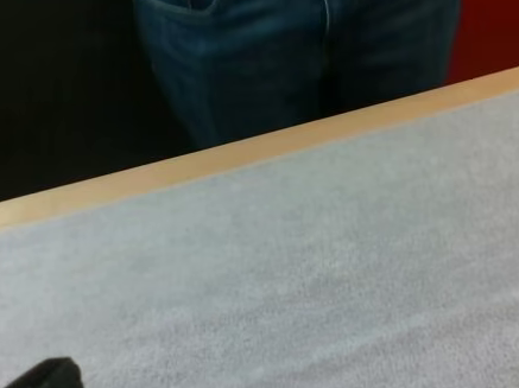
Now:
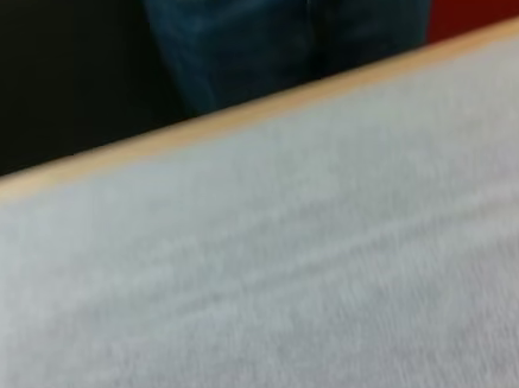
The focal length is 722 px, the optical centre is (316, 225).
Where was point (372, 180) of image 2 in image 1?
[397, 255]
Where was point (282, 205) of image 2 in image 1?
[292, 278]
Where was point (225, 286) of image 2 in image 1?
[224, 381]
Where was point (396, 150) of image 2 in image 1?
[424, 217]
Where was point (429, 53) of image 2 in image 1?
[460, 97]
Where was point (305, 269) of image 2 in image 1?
[319, 368]
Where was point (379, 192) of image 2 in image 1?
[405, 272]
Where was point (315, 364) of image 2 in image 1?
out of view
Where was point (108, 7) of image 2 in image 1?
[96, 6]
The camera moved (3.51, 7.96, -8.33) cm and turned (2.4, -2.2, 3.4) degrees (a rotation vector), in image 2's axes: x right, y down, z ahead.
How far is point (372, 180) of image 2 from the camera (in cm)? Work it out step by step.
In image 1: (397, 255)
Lens distortion: small
Corrected for the turn = (397, 255) rotated by (-2.4, 2.2, -3.4) degrees = (428, 280)
Disparity in y = 280 - 180 = 100 px
Pixels from centre = 280 - 225 = 55 px
Depth = (focal length * move down - pixels from centre * move ahead) / disparity = (722 * 7.96 - 55 * (-8.33)) / 100 = (5747.12 - (-458.15)) / 100 = 6205.27 / 100 = 62.1 cm
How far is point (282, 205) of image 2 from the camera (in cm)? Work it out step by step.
In image 1: (292, 278)
Lens distortion: small
Corrected for the turn = (292, 278) rotated by (-2.4, 2.2, -3.4) degrees = (324, 309)
Disparity in y = 309 - 205 = 104 px
Pixels from centre = 309 - 225 = 84 px
Depth = (focal length * move down - pixels from centre * move ahead) / disparity = (722 * 7.96 - 84 * (-8.33)) / 104 = (5747.12 - (-699.72)) / 104 = 6446.84 / 104 = 62.0 cm
